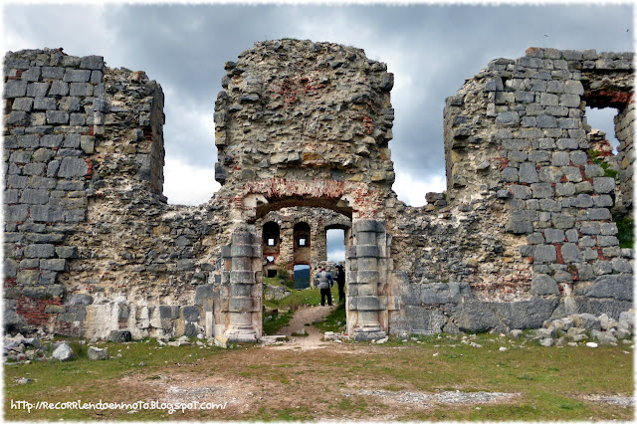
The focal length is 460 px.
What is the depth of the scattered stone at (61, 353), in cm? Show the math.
Endpoints: (52, 352), (73, 352)
True size ≈ 33.8 cm
Apparent size = 73 - 52 = 21 px
Depth = focal length * true size / apparent size = 460 * 33.8 / 21 = 740.4 cm
